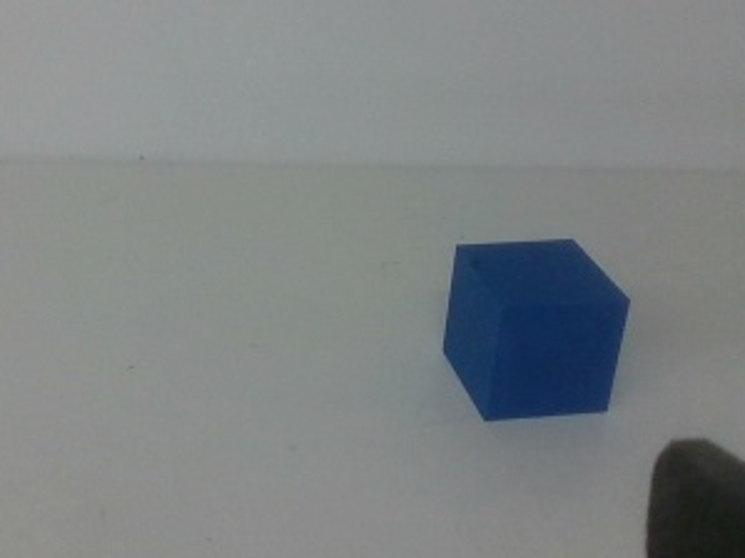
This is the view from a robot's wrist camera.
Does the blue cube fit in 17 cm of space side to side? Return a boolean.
True
